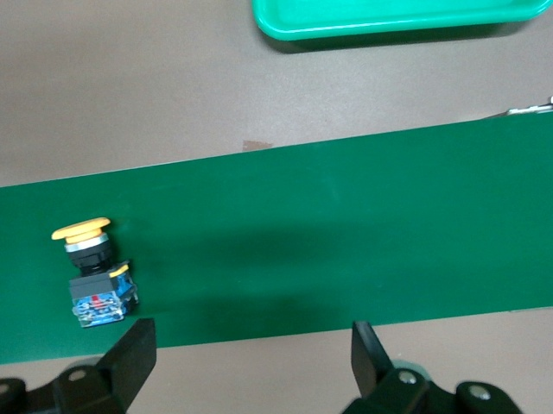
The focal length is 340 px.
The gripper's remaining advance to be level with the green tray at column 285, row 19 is 16.7 centimetres.
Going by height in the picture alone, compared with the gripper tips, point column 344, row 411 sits lower.
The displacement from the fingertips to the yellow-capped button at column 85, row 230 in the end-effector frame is 13.4 centimetres left, 3.3 centimetres up and 9.1 centimetres forward.
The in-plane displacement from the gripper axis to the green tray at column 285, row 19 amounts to 1.9 centimetres right and 21.6 centimetres up.
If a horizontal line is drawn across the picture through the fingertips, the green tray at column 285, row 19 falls above it.
